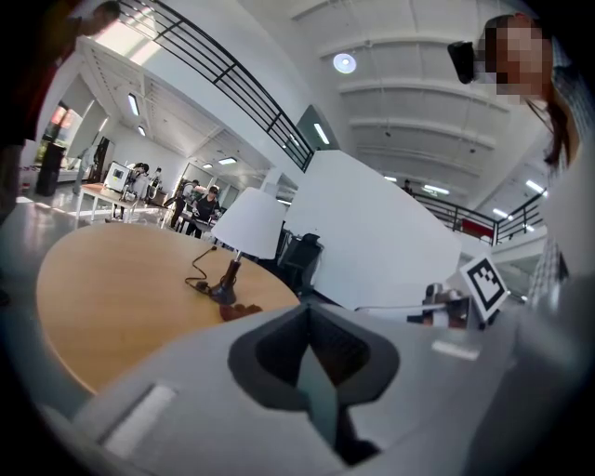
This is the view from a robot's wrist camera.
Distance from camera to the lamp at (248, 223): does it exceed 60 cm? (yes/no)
no
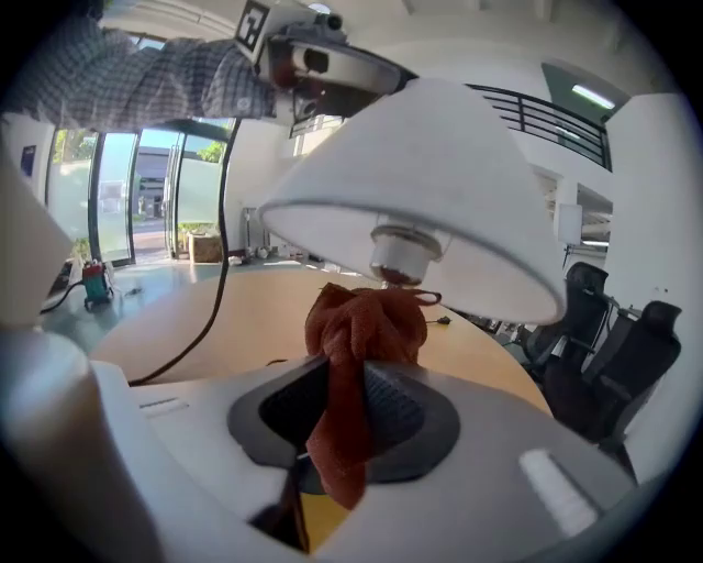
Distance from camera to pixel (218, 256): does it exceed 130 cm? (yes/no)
yes
